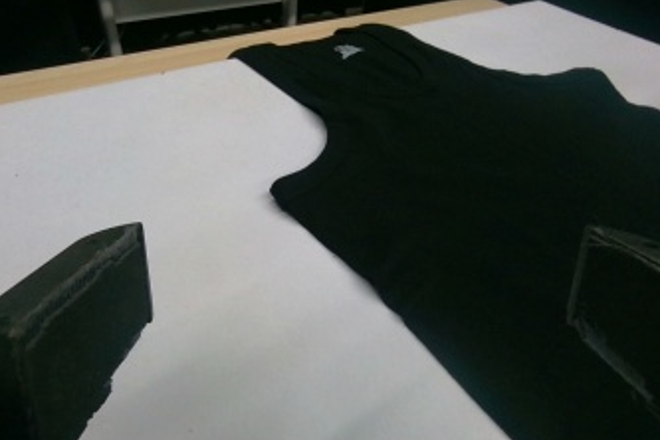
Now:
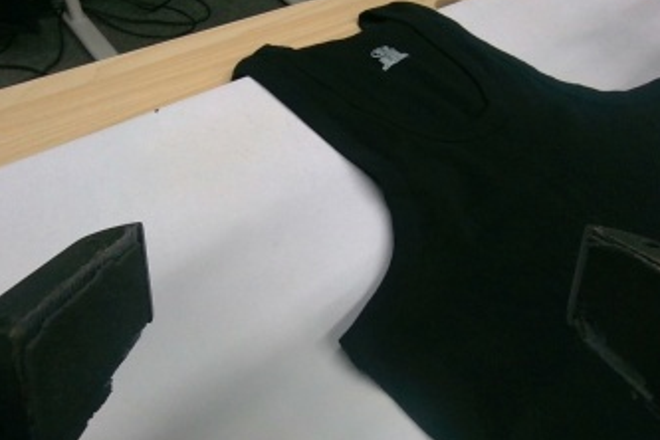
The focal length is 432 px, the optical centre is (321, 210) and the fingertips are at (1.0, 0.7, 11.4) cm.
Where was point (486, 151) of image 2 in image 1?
[415, 103]
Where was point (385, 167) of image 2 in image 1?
[329, 106]
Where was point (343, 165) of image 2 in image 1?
[299, 107]
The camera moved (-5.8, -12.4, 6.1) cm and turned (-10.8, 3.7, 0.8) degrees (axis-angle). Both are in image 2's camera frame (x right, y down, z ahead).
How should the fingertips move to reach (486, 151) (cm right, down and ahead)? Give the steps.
Match in image 1: (415, 103)
Lens distortion: small
Corrected for the turn = (415, 103) rotated by (10.8, -3.7, -0.8) degrees = (389, 12)
Parallax in y = 12 - 151 = -139 px
Pixels from centre = 12 - 210 = -198 px
Depth = (focal length · move down - pixels from centre · move ahead) / parallax = (432 · (-12.4) - (-198) · 6.1) / (-139) = (-5356.8 - (-1207.8)) / (-139) = -4149 / (-139) = 29.8 cm
Right of the camera = (x - centre x) · depth / focal length = (486 - 321) · 29.8 / 432 = 11.4 cm
Down from the camera = (y - centre y) · depth / focal length = (151 - 210) · 29.8 / 432 = -4.1 cm
From the fingertips = (right, down, depth) - fingertips = (11.4, -4.1, 29.8) - (1.0, 0.7, 11.4) = (10.4, -4.8, 18.4) cm
If I closed now, would that point be between the fingertips? no
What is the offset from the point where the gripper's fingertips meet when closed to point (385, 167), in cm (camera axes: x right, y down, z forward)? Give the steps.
Match in image 1: (329, 106)
Lens distortion: small
Corrected for the turn = (329, 106) rotated by (10.8, -3.7, -0.8) degrees = (298, 15)
Parallax in y = 15 - 167 = -152 px
Pixels from centre = 15 - 210 = -195 px
Depth = (focal length · move down - pixels from centre · move ahead) / parallax = (432 · (-12.4) - (-195) · 6.1) / (-152) = (-5356.8 - (-1189.5)) / (-152) = -4167.3 / (-152) = 27.4 cm
Right of the camera = (x - centre x) · depth / focal length = (385 - 321) · 27.4 / 432 = 4.1 cm
Down from the camera = (y - centre y) · depth / focal length = (167 - 210) · 27.4 / 432 = -2.7 cm
From the fingertips = (right, down, depth) - fingertips = (4.1, -2.7, 27.4) - (1.0, 0.7, 11.4) = (3.1, -3.4, 16.0) cm
If I closed now, would that point be between the fingertips? no
